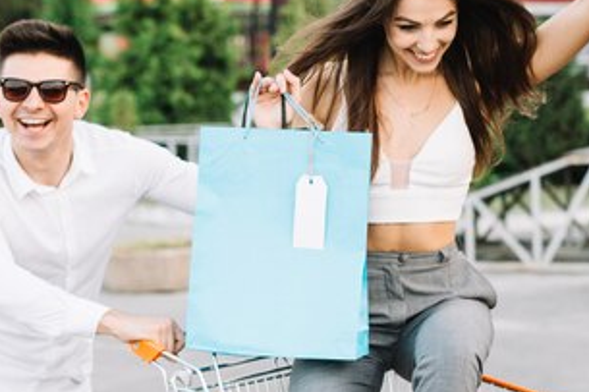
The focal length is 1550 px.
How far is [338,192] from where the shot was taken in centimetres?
350

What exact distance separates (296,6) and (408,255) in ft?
61.6

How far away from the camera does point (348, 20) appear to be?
12.7ft

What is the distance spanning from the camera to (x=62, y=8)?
84.3 ft

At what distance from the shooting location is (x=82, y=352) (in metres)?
4.24

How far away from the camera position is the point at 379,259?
375 cm

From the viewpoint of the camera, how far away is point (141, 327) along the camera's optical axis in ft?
11.7

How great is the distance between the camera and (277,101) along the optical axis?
3798mm

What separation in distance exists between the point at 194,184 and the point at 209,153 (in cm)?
64

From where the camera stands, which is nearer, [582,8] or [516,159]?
[582,8]

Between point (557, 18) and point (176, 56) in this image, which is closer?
point (557, 18)

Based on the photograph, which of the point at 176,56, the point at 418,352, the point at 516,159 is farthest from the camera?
the point at 176,56

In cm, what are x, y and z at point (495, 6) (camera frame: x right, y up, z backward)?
(51, 48, -389)

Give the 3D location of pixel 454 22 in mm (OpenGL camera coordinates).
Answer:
(391, 424, -3764)

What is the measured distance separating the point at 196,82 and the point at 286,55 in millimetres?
19726

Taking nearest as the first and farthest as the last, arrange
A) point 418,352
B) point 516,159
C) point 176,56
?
1. point 418,352
2. point 516,159
3. point 176,56

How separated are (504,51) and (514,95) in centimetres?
13

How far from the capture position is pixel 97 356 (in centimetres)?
975

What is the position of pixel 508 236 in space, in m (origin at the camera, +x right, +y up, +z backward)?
(1.91, -0.36, -13.80)

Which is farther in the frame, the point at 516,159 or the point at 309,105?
the point at 516,159

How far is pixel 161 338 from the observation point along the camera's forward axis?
3569mm

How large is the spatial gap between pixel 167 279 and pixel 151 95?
11213 mm

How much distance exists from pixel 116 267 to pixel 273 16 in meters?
16.7
